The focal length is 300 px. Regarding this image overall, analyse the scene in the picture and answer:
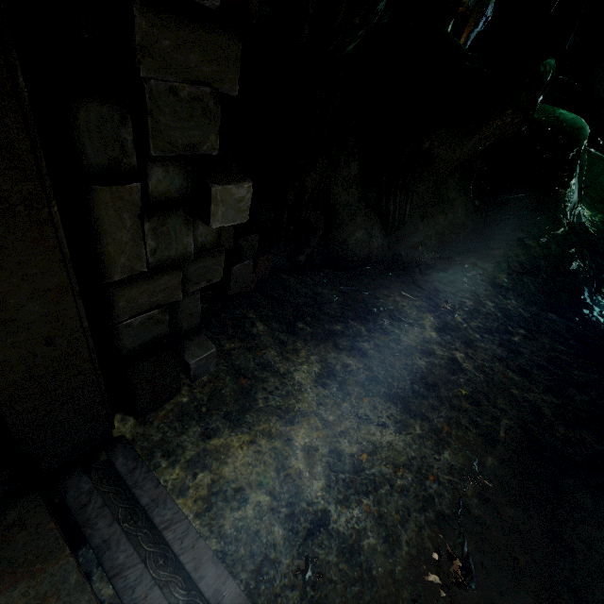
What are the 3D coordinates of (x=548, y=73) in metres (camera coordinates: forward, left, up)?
(6.88, -5.62, 5.21)

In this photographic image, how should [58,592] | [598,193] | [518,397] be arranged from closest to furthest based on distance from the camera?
[58,592]
[518,397]
[598,193]

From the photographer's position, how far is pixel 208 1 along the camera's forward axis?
1.46 metres

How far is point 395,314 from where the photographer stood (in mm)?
5074

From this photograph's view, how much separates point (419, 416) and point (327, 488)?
138cm

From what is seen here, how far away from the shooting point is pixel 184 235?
224cm

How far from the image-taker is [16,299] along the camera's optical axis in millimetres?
1410

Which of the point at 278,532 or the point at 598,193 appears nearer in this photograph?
the point at 278,532

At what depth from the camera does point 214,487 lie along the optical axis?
242 centimetres

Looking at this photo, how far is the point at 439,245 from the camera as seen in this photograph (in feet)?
26.5

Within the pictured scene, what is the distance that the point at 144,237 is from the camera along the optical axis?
2.02 m

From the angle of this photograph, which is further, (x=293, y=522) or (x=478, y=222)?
(x=478, y=222)

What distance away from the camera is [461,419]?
3.44 metres

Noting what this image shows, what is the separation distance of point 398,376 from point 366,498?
5.29 ft

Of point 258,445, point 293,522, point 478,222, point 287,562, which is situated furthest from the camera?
point 478,222

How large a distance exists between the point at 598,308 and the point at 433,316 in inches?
211

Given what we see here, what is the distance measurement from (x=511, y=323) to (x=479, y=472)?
370 centimetres

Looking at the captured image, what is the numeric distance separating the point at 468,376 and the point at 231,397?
315 centimetres

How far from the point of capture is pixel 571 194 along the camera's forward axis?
925 centimetres

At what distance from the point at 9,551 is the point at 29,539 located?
0.30 feet

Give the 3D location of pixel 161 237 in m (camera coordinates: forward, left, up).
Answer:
(2.10, 0.97, 0.45)

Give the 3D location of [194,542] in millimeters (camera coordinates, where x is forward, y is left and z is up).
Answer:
(2047, 726, -1628)

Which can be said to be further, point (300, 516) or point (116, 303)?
point (300, 516)
